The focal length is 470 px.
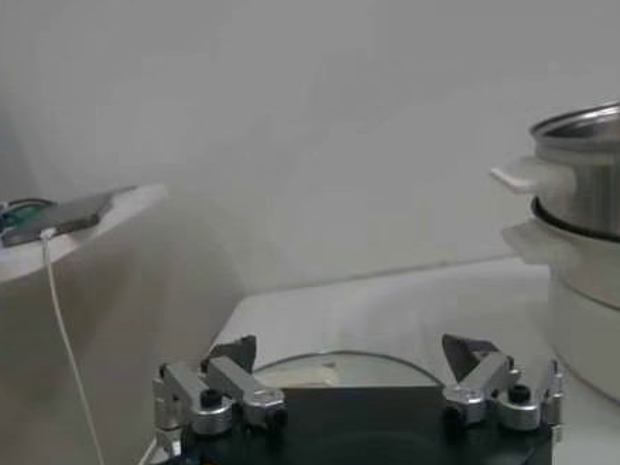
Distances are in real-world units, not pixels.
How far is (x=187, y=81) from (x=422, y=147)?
0.36 metres

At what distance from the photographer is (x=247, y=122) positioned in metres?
0.70

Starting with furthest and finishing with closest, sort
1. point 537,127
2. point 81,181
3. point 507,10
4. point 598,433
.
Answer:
point 81,181 > point 507,10 > point 537,127 > point 598,433

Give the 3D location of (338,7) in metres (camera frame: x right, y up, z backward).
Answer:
(0.039, 0.308, -0.641)

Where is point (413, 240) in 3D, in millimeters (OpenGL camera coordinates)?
(161, -13, -725)

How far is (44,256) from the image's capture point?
372 millimetres

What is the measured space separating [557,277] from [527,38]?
0.38m

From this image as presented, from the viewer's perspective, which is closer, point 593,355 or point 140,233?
point 593,355

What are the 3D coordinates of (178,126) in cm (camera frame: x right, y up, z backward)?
(-19.9, 16.0, -71.3)

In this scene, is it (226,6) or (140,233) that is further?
(140,233)

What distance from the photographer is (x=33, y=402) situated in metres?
0.88

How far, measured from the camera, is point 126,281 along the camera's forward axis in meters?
0.80

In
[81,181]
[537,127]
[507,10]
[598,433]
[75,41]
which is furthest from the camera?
[81,181]

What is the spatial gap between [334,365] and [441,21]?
0.47 meters

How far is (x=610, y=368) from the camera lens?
13.91 inches

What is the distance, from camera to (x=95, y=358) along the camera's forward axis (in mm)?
849

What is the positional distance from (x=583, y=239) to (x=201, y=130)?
0.55 meters

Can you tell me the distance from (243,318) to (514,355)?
0.38m

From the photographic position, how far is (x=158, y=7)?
2.184 feet

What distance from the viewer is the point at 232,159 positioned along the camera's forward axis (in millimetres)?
718

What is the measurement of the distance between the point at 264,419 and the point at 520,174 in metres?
0.31

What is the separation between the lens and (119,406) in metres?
0.88

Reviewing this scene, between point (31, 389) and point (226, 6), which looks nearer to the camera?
point (226, 6)
